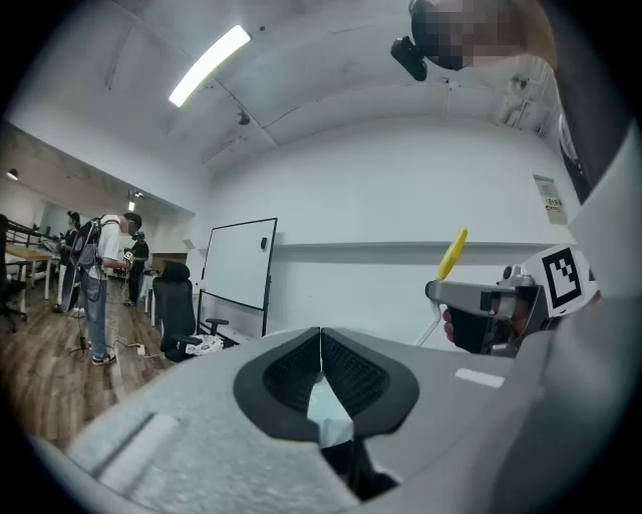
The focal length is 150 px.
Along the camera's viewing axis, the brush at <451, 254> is 0.16m out.
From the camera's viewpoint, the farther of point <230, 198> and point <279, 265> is point <230, 198>.
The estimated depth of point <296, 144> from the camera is 2.14m.
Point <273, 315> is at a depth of 1.74m.
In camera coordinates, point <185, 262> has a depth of 2.92m.
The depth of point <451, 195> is 1.13m.
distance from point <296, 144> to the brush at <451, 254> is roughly 2.75m
